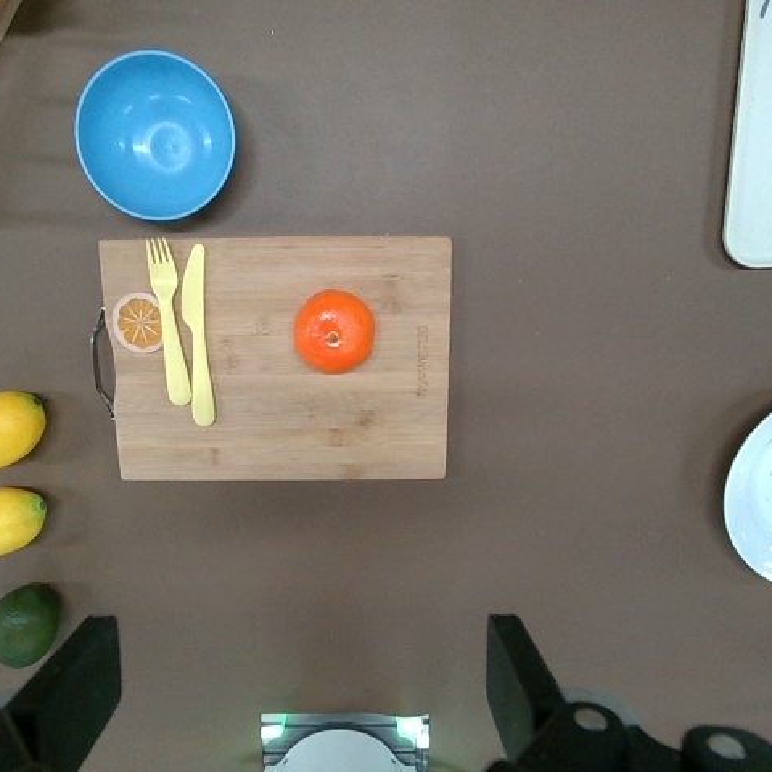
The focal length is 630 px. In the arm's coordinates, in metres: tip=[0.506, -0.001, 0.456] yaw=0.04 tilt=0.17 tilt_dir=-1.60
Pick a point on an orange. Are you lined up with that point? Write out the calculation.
Orange: pixel (333, 328)
Going straight down, the gripper lands at: (338, 346)
Error right in the image ≈ -0.004 m
Error up in the image ≈ 0.016 m
Image right, in the arm's axes = (cos(yaw), sin(yaw)) = (cos(0.04), sin(0.04)) = (0.999, 0.040)
Image up, in the arm's axes = (-sin(yaw), cos(yaw)) = (-0.040, 0.999)
Move = error right × image right + error up × image up = -0.004 × (0.999, 0.040) + 0.016 × (-0.040, 0.999) = (-0.005, 0.016) m
Goal = tip + move = (0.506, -0.001) + (-0.005, 0.016) = (0.501, 0.015) m
Distance to move = √((-0.005)² + 0.016²) = 0.017 m
Lined up (within 0.02 m)? 0.017 < 0.02, so yes
